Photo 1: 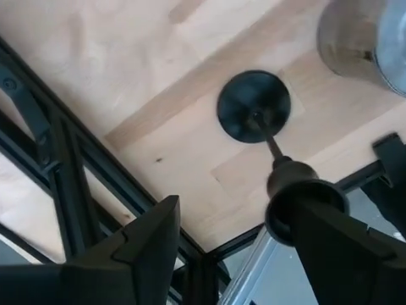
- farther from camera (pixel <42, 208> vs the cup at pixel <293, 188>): pixel <42, 208>
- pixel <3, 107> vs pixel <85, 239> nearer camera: pixel <85, 239>
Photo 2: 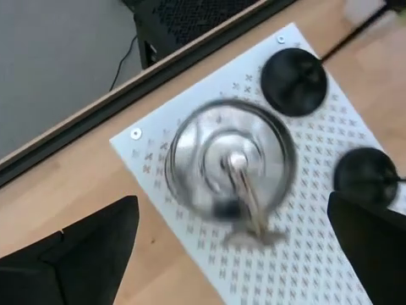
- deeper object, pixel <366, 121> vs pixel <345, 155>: pixel <366, 121>
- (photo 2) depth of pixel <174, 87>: 39 cm
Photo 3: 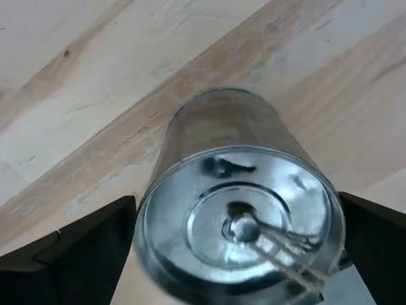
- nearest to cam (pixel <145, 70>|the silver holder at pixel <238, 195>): the silver holder at pixel <238, 195>
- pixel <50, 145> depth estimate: 18 cm
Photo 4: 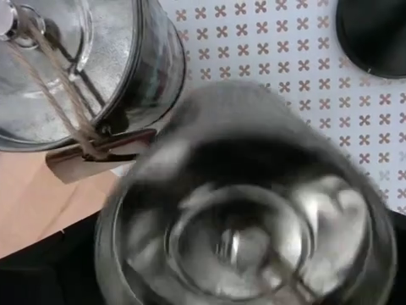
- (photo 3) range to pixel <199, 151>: 9 cm
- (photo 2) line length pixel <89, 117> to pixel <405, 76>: 50 cm
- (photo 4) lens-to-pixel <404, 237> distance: 7 cm
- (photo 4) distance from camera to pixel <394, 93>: 15 cm
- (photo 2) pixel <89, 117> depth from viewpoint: 34 cm
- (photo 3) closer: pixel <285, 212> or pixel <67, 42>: pixel <285, 212>
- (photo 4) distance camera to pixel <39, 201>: 33 cm
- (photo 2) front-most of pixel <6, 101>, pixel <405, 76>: pixel <405, 76>
